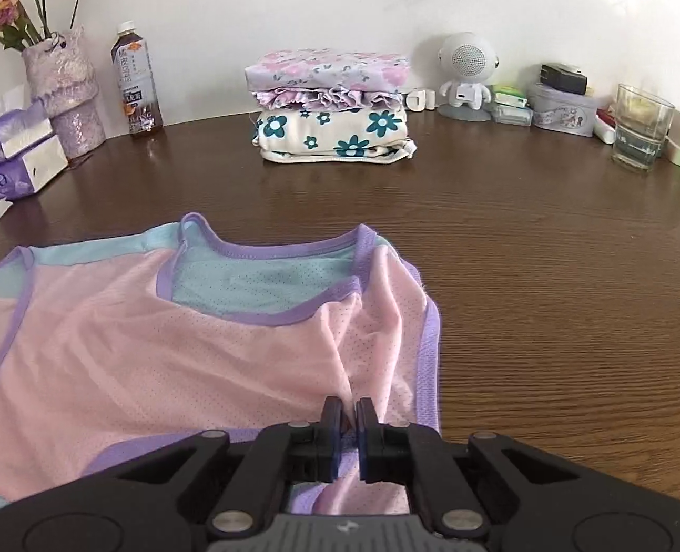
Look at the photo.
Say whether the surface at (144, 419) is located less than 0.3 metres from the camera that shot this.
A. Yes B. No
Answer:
A. Yes
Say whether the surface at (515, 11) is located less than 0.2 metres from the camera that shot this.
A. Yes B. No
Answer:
B. No
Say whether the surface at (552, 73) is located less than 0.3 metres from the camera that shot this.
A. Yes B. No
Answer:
B. No
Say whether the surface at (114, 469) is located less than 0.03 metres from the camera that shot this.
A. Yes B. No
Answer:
B. No
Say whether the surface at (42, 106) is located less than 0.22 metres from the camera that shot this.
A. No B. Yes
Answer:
A. No
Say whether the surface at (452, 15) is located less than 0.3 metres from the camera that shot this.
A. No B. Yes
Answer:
A. No
